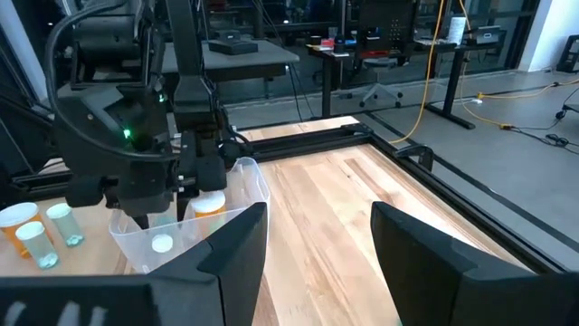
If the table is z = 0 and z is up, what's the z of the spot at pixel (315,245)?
0 cm
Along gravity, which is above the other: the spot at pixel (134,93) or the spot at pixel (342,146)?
The spot at pixel (134,93)
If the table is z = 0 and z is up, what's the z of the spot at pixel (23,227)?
6 cm
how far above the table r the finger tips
23 cm
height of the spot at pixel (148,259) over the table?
3 cm
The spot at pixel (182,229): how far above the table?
7 cm
